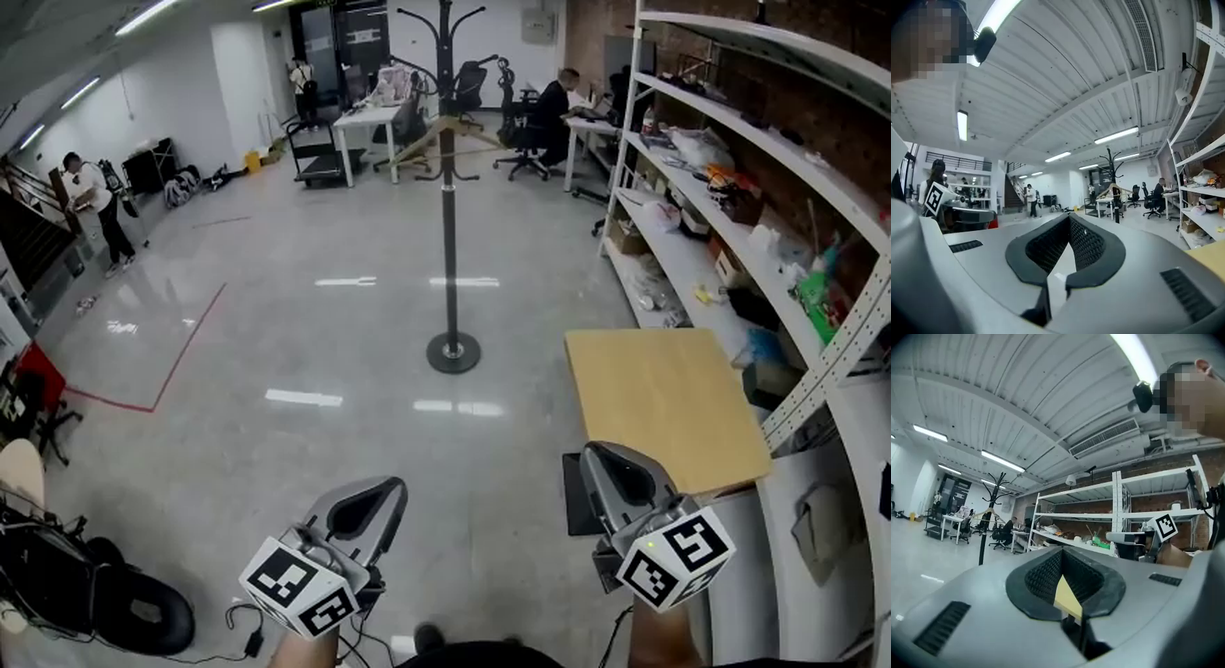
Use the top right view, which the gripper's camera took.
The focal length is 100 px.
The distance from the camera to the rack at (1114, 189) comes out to 107 cm.
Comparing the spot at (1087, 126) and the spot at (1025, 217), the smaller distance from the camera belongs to the spot at (1087, 126).
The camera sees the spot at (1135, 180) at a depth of 463 cm.
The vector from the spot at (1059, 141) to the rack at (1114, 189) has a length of 266 cm.
